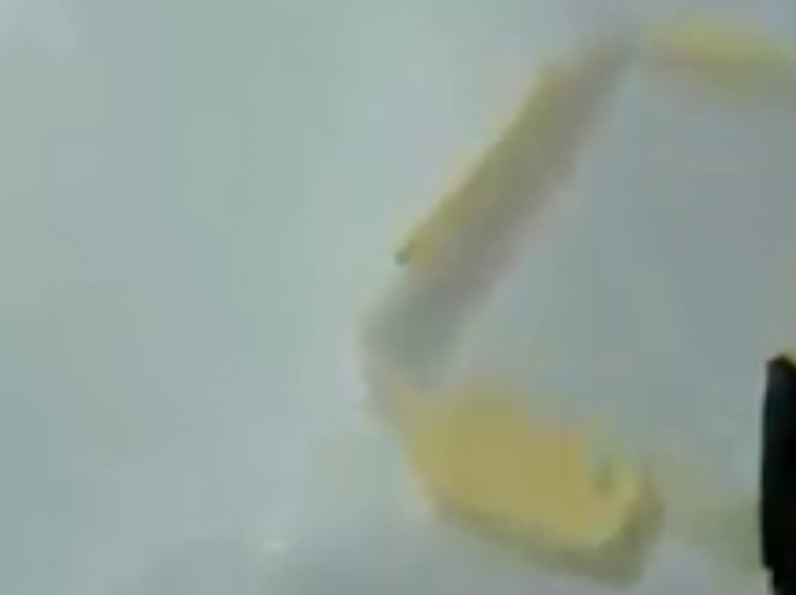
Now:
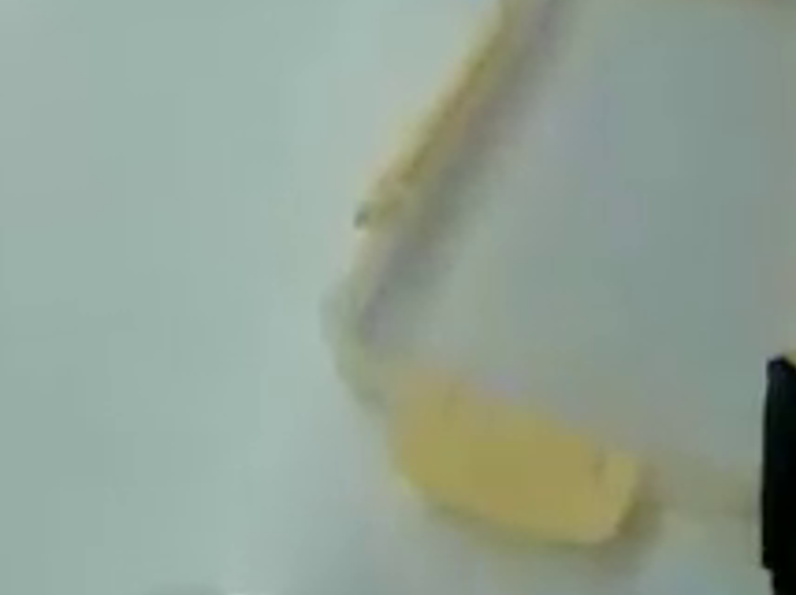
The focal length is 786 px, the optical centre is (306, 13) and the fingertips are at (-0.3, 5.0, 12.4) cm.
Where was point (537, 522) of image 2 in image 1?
[543, 524]
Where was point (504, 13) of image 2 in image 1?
[543, 87]
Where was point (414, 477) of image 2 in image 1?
[428, 480]
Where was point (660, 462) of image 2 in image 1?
[661, 476]
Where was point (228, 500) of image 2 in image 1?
[250, 491]
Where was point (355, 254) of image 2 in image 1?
[391, 284]
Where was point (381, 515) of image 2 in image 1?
[396, 513]
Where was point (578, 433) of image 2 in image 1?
[587, 444]
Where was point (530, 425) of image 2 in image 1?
[545, 435]
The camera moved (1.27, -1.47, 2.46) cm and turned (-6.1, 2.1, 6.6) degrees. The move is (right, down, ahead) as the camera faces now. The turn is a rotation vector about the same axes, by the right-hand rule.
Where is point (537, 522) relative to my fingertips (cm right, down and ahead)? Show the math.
Same point in image 1: (543, 524)
Lens distortion: large, but it mostly cancels out here
With the camera's turn undone = (543, 524) rotated by (6.1, -2.1, -6.6) degrees = (548, 381)
Shift in y = 381 - 522 = -141 px
Pixels from centre = 381 - 13 = 368 px
Depth = (focal length · move down - pixels from centre · move ahead) / shift = (786 · (-1.47) - 368 · 2.46) / (-141) = (-1155.42 - 905.28) / (-141) = -2060.7 / (-141) = 14.6 cm
Right of the camera ≈ 5.3 cm
Down from the camera ≈ 11.6 cm
From the fingertips = (right, down, depth) - fingertips = (5.3, 11.6, 14.6) - (-0.3, 5.0, 12.4) = (5.6, 6.6, 2.2) cm
Is that point where the fingertips would close? no
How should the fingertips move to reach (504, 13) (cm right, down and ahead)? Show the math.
Same point in image 1: (543, 87)
Lens distortion: small
With the camera's turn undone = (543, 87) rotated by (6.1, -2.1, -6.6) degrees = (513, -23)
Shift in y = -23 - 13 = -36 px
Pixels from centre = -23 - 13 = -36 px
Depth = (focal length · move down - pixels from centre · move ahead) / shift = (786 · (-1.47) - (-36) · 2.46) / (-36) = (-1155.42 - (-88.56)) / (-36) = -1066.86 / (-36) = 29.6 cm
Right of the camera = (x - centre x) · depth / focal length = (504 - 306) · 29.6 / 786 = 7.5 cm
Down from the camera = (y - centre y) · depth / focal length = (13 - 13) · 29.6 / 786 = 0.0 cm
From the fingertips = (right, down, depth) - fingertips = (7.5, 0.0, 29.6) - (-0.3, 5.0, 12.4) = (7.8, -5.0, 17.2) cm
Is that point where the fingertips would close? no
